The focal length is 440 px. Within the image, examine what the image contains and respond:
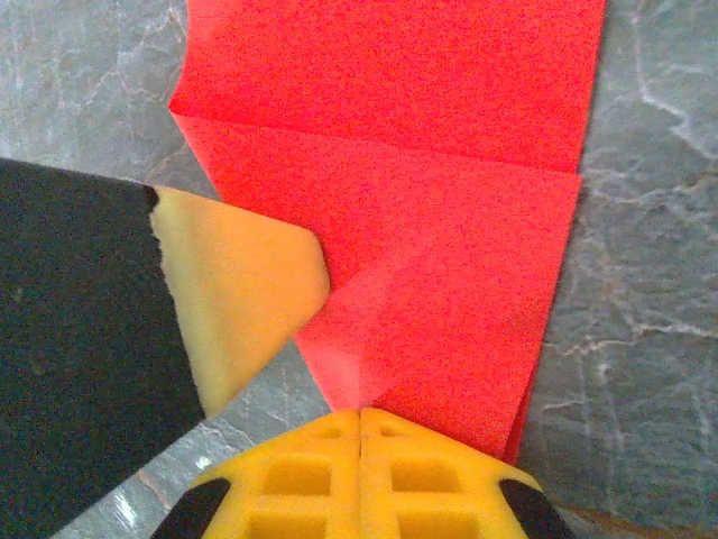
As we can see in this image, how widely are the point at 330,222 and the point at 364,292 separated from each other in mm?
16

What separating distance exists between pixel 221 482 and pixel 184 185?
85 millimetres

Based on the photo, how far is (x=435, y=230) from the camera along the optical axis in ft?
0.256

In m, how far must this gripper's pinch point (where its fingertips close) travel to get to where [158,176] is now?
0.093

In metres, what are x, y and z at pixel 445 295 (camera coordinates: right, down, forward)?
(0.015, 0.005, 0.078)

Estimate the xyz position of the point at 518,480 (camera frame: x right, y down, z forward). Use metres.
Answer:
(0.022, 0.031, 0.063)

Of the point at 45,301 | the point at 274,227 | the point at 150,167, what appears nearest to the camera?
the point at 45,301

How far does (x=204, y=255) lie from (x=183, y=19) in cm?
8.1

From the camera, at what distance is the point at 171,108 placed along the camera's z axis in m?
0.115

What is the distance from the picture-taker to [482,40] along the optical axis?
7.0cm

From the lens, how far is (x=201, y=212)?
68 mm

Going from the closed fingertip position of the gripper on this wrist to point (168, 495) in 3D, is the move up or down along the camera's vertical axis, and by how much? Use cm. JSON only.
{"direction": "down", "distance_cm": 4.4}

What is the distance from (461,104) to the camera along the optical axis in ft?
0.241

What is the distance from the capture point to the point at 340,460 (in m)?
0.069

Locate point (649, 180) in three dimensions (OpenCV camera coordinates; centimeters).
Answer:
(4.0, -1.2, 6.1)

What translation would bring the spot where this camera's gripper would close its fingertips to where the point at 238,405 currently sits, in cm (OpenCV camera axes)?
(-3.5, 0.3, 2.7)

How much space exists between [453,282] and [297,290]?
29 millimetres

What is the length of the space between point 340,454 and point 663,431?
1.91 inches

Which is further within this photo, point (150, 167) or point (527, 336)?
point (150, 167)

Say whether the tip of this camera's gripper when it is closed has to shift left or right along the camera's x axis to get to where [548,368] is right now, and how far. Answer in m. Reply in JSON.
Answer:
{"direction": "right", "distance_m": 0.030}

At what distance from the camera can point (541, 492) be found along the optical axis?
0.197 feet

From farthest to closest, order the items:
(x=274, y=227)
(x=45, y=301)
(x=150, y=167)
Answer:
(x=150, y=167) > (x=274, y=227) > (x=45, y=301)

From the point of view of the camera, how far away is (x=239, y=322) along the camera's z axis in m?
0.071

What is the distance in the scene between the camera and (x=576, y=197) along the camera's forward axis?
0.215 ft

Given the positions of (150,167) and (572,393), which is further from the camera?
(150,167)

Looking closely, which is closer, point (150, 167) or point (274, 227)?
point (274, 227)

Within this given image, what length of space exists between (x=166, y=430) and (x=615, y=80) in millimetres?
81
